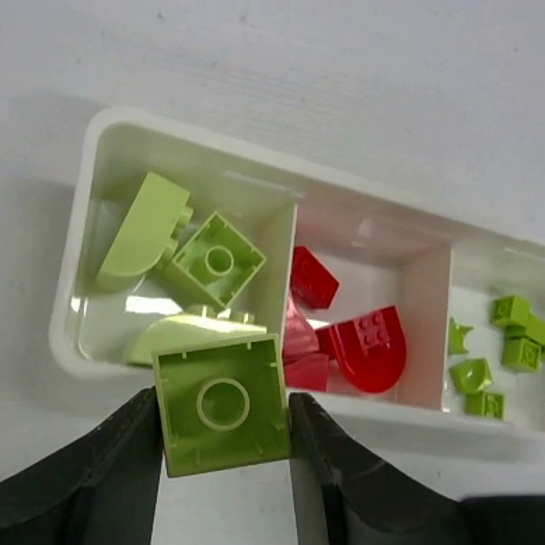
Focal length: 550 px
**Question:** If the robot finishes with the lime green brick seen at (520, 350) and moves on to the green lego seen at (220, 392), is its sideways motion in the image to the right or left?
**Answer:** left

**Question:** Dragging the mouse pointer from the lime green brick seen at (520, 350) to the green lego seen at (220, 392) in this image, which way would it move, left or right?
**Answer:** left

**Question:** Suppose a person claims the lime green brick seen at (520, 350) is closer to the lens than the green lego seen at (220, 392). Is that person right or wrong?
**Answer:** wrong

